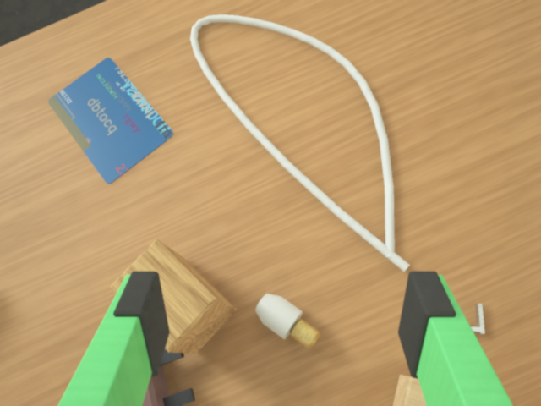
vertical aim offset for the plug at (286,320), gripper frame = 8.2cm down
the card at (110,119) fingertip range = 22.8cm
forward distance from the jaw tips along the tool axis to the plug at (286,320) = 7.4cm
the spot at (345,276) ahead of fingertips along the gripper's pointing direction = 10.2cm
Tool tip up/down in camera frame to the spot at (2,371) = down
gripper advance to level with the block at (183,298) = 6.4cm
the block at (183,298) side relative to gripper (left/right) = left
